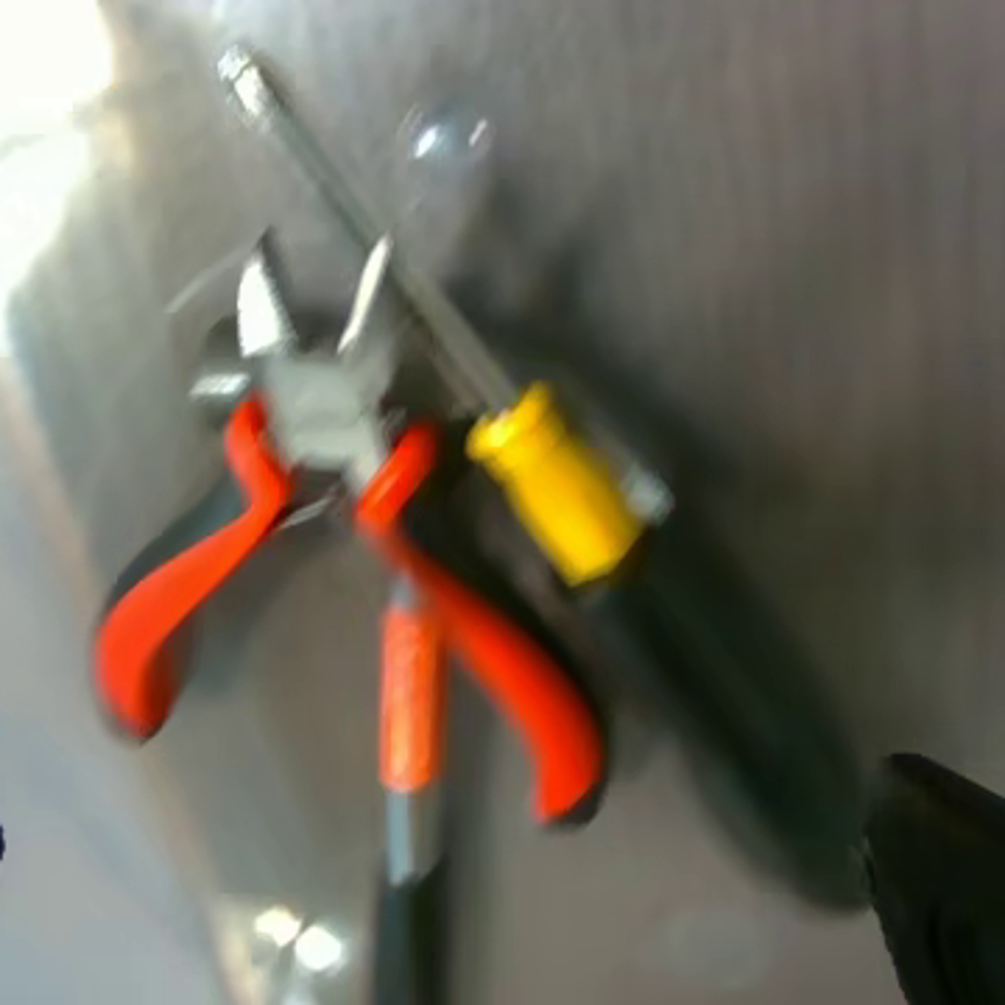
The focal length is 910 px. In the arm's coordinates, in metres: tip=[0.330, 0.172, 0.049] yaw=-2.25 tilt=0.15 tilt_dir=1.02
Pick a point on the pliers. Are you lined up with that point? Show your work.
Pliers: at (308, 428)
Spot straight below the gripper: (456, 658)
Gap right in the image ≈ -0.019 m
Gap up in the image ≈ 0.033 m
Image right, in the arm's axes = (cos(yaw), sin(yaw)) = (cos(-2.25), sin(-2.25)) = (-0.628, -0.778)
Image up, in the arm's axes = (-sin(yaw), cos(yaw)) = (0.778, -0.628)
Move = gap right · image right + gap up · image up = -0.019 · (-0.628, -0.778) + 0.033 · (0.778, -0.628) = (0.038, -0.006) m
Goal = tip + move = (0.330, 0.172) + (0.038, -0.006) = (0.368, 0.166) m
Length of the move = √(0.038² + (-0.006)²) = 0.038 m
Lined up (within 0.02 m)? 0.038 ≥ 0.02, so no
